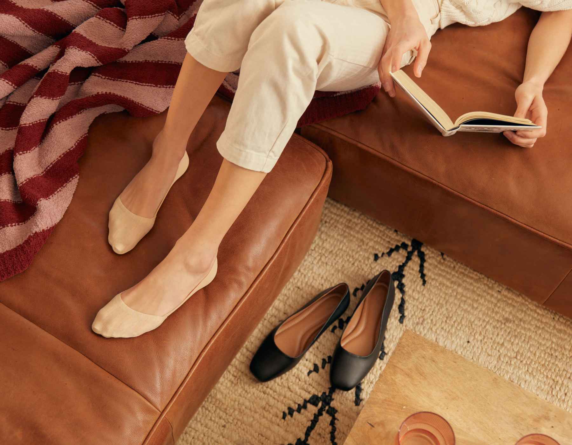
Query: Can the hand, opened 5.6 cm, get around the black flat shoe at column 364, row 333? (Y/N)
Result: N
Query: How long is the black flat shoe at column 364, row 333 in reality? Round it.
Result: 25 cm
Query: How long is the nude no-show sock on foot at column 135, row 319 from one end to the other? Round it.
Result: 20 cm
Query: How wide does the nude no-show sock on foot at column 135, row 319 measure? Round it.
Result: 7 cm
